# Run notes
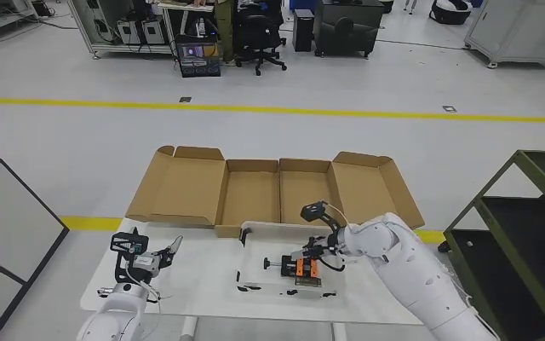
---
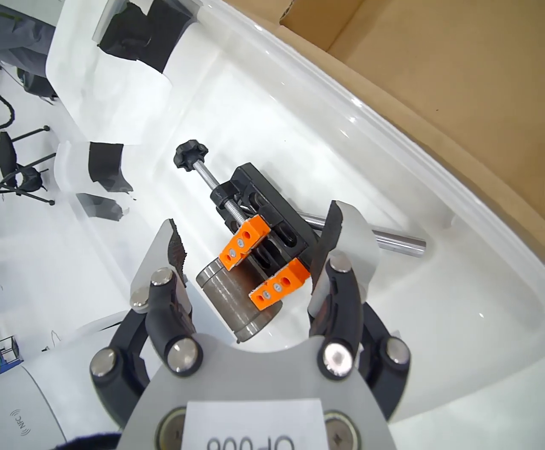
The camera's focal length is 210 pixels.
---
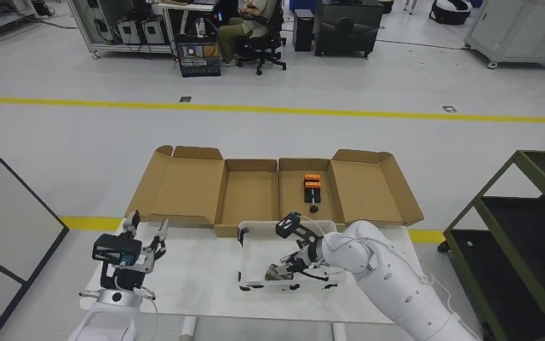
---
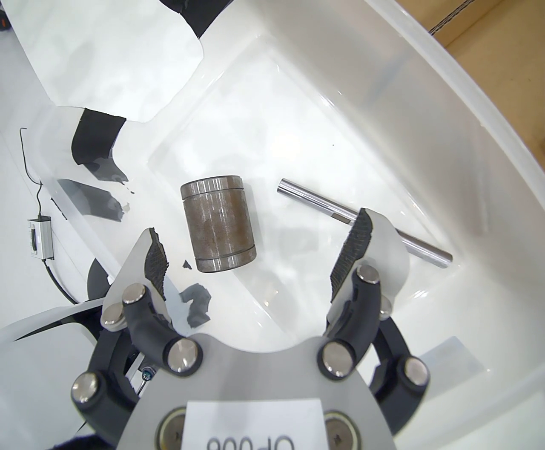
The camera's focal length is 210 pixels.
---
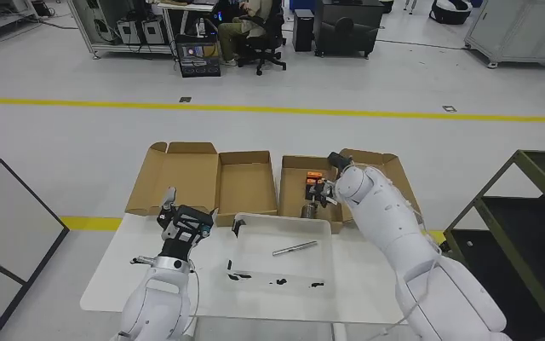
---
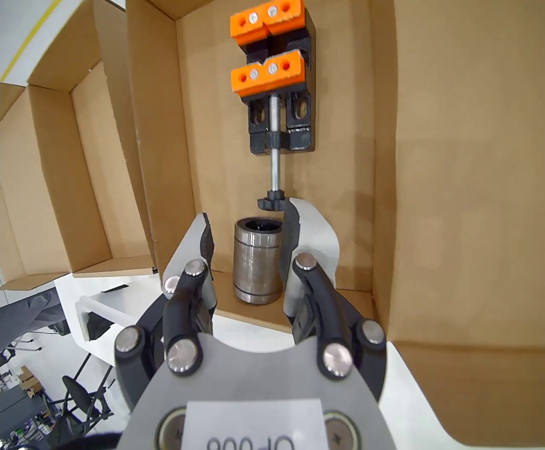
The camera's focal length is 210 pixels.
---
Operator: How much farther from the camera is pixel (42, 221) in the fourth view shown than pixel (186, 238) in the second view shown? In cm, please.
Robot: 90.7 centimeters
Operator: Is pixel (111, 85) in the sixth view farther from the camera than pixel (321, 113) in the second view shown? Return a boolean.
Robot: True
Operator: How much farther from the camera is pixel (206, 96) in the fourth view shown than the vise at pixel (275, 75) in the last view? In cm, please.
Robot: 5.6 centimeters
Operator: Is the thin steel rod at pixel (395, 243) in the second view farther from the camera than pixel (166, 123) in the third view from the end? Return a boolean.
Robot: False
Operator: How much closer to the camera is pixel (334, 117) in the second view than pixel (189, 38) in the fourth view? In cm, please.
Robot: 2.9 centimeters
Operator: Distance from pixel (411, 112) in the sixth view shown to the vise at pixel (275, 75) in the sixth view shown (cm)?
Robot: 9.5 centimeters
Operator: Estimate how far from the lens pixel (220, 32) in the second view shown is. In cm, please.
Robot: 19.3 centimeters
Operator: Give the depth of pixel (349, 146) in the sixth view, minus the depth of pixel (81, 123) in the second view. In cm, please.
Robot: -15.7 centimeters
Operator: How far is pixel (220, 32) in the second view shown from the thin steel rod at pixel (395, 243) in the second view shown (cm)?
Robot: 25.6 centimeters
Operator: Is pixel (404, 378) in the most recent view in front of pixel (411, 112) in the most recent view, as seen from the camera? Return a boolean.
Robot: False
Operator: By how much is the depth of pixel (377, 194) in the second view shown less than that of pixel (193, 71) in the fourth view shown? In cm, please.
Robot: 3.7 centimeters
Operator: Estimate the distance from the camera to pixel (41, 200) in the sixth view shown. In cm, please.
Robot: 30.1 centimeters
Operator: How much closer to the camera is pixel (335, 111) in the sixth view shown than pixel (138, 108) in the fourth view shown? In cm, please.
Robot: 3.8 centimeters
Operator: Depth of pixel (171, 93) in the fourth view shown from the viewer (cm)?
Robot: 20.6 centimeters
